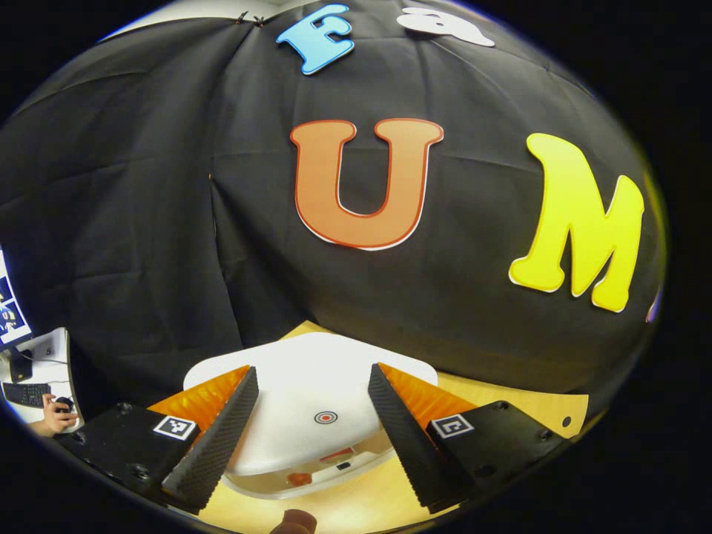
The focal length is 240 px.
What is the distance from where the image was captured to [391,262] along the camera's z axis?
0.427m

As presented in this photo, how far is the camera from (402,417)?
0.087m

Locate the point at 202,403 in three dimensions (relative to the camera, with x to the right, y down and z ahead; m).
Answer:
(-0.071, 0.076, 0.079)

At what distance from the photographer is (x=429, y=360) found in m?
0.504

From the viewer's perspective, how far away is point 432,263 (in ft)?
1.307

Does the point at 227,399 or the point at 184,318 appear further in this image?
the point at 184,318

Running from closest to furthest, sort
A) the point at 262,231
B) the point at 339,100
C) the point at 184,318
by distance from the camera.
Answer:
the point at 339,100 < the point at 262,231 < the point at 184,318

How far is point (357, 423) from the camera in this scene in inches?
4.77

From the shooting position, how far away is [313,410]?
5.00 inches

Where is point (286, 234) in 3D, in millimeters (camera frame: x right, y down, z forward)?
(-151, -82, 500)

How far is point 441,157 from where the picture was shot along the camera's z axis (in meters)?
0.337

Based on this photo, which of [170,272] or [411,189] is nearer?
[411,189]

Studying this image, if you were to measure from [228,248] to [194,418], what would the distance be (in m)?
0.620

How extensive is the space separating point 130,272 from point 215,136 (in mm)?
505

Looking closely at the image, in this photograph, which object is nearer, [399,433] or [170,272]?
[399,433]

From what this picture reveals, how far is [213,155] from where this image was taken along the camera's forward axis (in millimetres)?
502

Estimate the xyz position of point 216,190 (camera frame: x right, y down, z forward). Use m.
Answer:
(-0.369, -0.242, 0.535)

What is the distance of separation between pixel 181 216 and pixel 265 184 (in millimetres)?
280

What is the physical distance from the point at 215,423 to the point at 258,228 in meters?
0.525

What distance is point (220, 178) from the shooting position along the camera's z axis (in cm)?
51.2

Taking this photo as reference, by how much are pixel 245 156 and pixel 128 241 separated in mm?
415

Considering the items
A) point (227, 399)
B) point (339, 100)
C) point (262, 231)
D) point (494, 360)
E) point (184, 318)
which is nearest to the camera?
point (227, 399)

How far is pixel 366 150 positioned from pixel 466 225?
0.225 m
